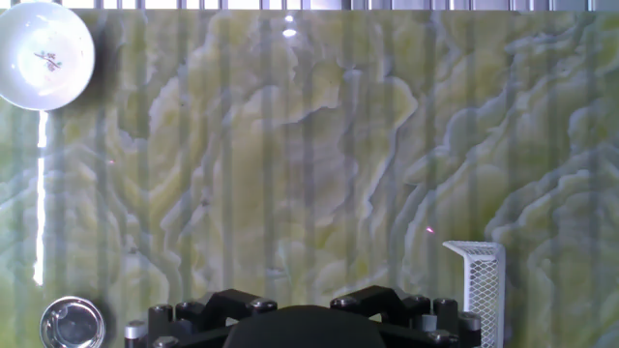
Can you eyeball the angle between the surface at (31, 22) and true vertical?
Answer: 68°.
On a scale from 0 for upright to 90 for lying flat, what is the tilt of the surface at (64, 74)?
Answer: 87°.
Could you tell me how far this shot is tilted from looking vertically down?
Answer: 1°.
